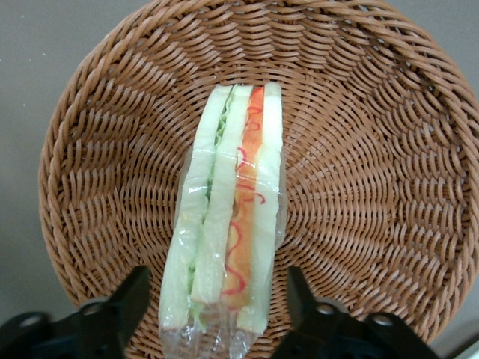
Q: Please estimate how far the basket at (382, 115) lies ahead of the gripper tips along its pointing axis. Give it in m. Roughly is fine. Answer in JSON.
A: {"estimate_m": 0.06}
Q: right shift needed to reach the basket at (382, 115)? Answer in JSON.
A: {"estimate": true}
